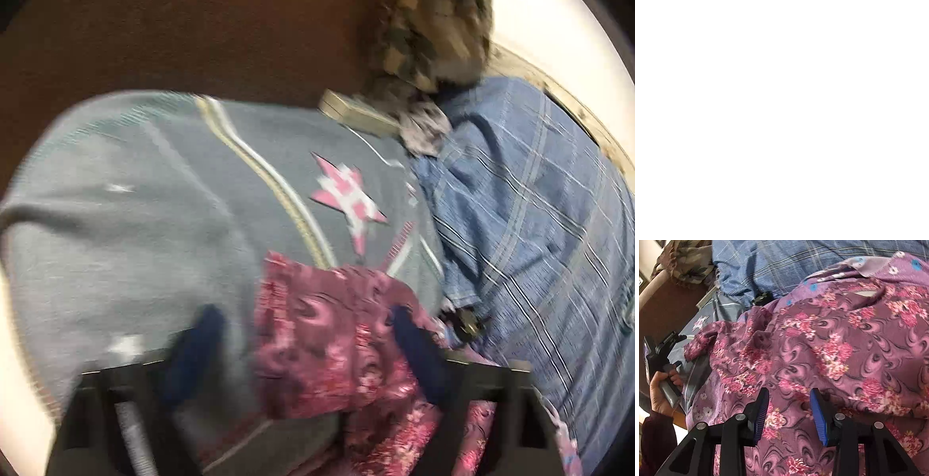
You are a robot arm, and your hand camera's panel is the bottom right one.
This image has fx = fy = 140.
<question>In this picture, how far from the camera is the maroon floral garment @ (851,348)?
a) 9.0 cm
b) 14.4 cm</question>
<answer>b</answer>
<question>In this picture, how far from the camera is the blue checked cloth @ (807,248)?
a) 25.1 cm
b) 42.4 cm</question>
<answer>a</answer>
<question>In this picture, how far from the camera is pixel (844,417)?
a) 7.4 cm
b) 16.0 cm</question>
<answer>a</answer>
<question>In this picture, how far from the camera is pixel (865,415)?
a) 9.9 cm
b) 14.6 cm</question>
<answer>a</answer>
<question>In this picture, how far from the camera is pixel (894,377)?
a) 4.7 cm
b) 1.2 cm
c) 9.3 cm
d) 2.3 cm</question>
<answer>c</answer>
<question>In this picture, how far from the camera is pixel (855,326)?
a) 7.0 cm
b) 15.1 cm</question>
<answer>b</answer>
